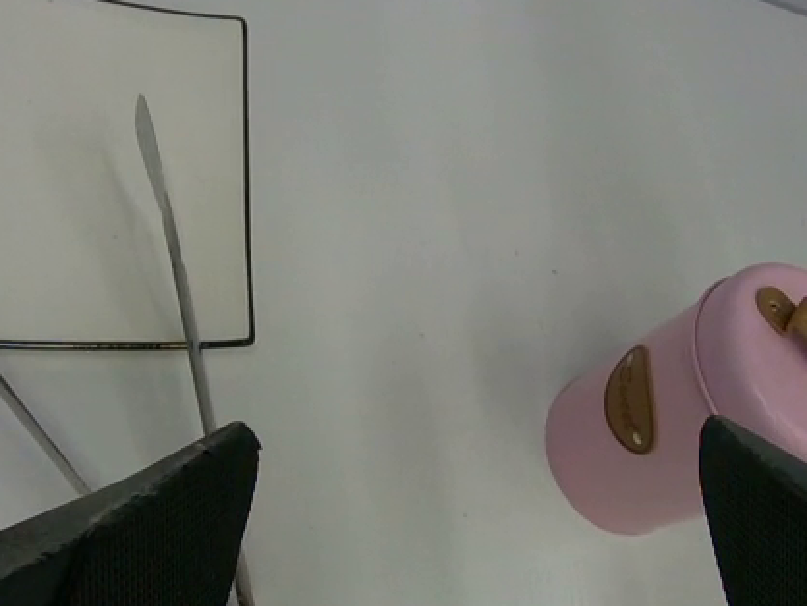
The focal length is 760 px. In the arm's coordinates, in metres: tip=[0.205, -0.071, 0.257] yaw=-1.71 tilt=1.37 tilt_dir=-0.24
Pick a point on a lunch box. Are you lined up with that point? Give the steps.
Lunch box: at (719, 398)
Where the gripper would land, going straight down: (249, 602)
Error right in the picture ~ 0.171 m
Error up in the picture ~ 0.078 m
Picture right, in the arm's axes = (cos(yaw), sin(yaw)) = (cos(-1.71), sin(-1.71)) = (-0.139, -0.990)
Picture up, in the arm's axes = (-sin(yaw), cos(yaw)) = (0.990, -0.139)
Move = error right * picture right + error up * picture up = 0.171 * (-0.139, -0.990) + 0.078 * (0.990, -0.139) = (0.053, -0.180) m
Goal = tip + move = (0.205, -0.071) + (0.053, -0.180) = (0.258, -0.251) m
Length of the move = sqrt(0.053**2 + (-0.180)**2) = 0.188 m
Lined up (within 0.02 m)? 0.188 >= 0.02, so no
